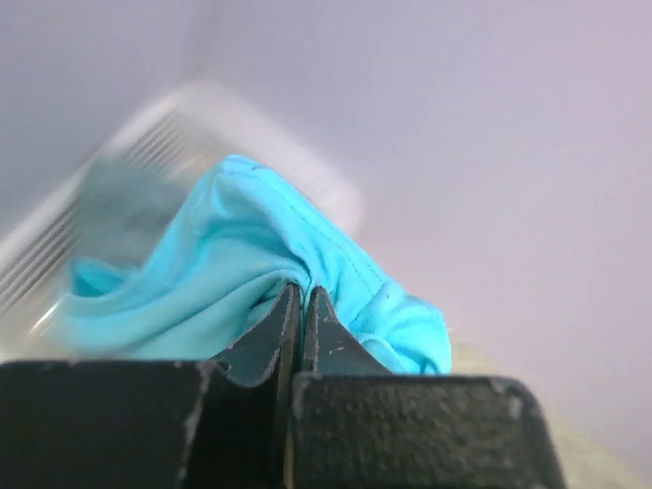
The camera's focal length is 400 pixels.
Operator: How far does point column 640, row 137 lie from the point of view of this shot? In inches, please.
Robot: 12.7 inches.
Operator: From the camera's viewpoint, is point column 74, row 39 closer in than point column 195, row 90? (Y/N)
Robot: Y.
Operator: is point column 609, row 403 more distant from the lens than point column 237, row 241
(Y/N)
Robot: Y.
Operator: Along the viewing direction, how far away is point column 514, row 223? In inches, please.
Robot: 17.2 inches.
Operator: What distance separates point column 640, row 137 from point column 44, row 221? In inches, please.
Robot: 21.1 inches.
